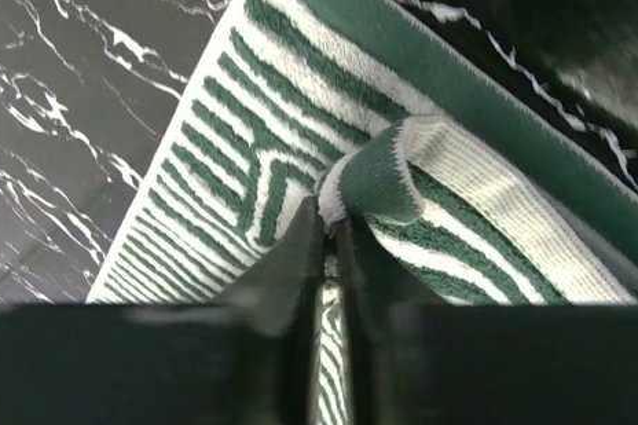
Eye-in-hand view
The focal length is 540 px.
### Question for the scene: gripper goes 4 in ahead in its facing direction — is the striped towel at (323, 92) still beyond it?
no

